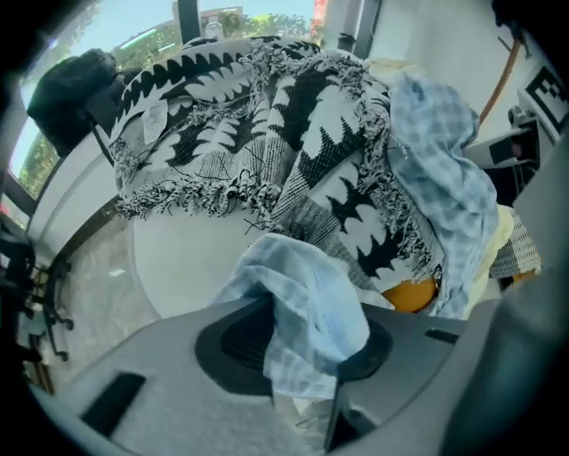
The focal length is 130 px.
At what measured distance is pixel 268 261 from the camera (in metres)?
0.095

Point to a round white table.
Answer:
(182,267)

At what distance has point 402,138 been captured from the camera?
72 millimetres

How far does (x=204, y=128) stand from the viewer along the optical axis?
0.322 ft

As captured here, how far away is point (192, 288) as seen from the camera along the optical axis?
7.6cm

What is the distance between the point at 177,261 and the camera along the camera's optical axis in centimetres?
7.8

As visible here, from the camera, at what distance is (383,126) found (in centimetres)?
7.2

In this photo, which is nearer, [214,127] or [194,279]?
[194,279]

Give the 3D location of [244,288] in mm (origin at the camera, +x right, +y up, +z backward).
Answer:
(-34, -45, -93)

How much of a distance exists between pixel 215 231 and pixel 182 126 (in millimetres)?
119

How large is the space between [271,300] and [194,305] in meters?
0.055

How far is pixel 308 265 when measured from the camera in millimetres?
87

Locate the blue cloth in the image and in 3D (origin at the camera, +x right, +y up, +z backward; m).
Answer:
(302, 294), at (0.009, -0.043, -0.083)

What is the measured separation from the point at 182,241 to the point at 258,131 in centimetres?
9.8

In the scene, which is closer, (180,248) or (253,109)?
(180,248)

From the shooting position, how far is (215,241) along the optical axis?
0.082m

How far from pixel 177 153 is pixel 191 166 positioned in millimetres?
30

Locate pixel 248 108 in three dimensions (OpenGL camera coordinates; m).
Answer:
(-0.040, 0.120, -0.104)
